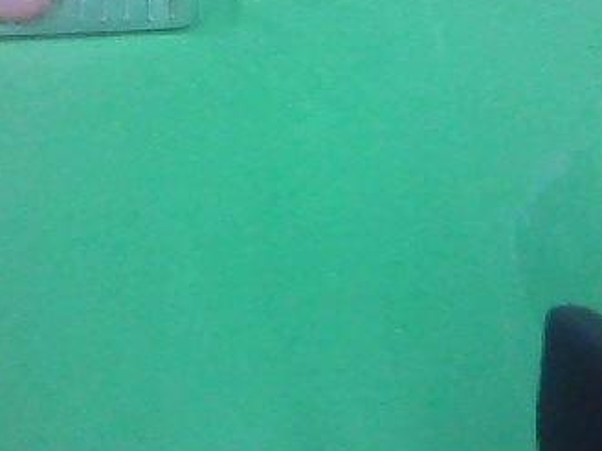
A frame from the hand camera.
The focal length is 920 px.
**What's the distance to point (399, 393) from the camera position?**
About 35.1 centimeters.

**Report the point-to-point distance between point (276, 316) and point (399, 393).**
About 5.4 centimeters.

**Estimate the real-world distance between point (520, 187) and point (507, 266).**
About 3.9 centimeters.

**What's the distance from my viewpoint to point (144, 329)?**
About 35.6 centimeters.

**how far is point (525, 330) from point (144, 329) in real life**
About 14.7 centimeters.

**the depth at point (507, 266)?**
About 38.0 centimeters.

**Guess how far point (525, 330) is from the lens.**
About 36.7 centimeters.

